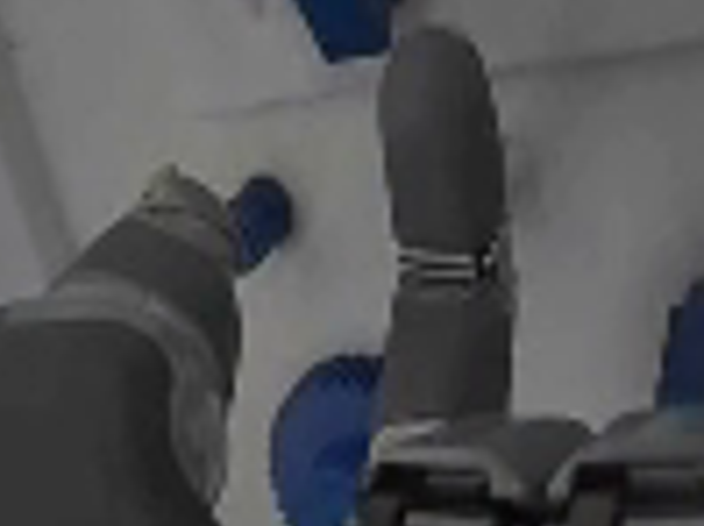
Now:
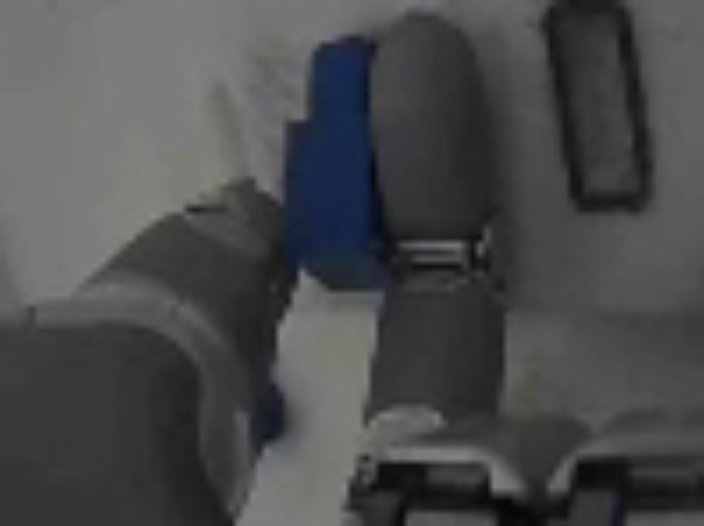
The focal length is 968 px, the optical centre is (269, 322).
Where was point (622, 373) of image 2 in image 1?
[579, 108]
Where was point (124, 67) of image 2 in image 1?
out of view
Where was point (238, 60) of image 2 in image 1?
out of view
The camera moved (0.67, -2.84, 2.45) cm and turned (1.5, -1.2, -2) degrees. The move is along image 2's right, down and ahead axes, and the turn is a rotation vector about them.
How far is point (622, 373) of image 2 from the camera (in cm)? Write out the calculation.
Same point in image 1: (579, 108)
Lens distortion: too large to triangulate
Depth by eye: about 14.4 cm
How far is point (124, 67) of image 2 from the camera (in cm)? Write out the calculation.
Same point in image 1: out of view, so can't triangulate
Depth by eye: about 16.9 cm
